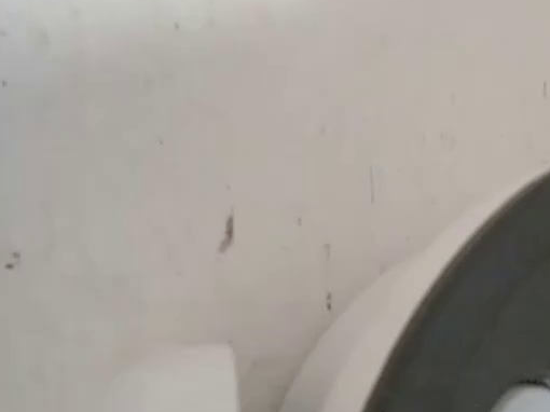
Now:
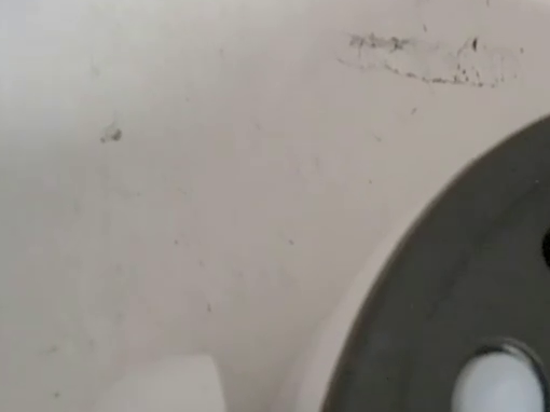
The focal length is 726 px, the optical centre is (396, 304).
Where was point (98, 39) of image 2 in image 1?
out of view
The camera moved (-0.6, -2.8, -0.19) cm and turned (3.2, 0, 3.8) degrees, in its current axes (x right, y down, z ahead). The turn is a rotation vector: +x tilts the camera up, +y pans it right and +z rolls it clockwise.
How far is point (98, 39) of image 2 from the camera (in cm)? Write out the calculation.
In image 1: out of view, so can't triangulate
Depth ≈ 11.7 cm
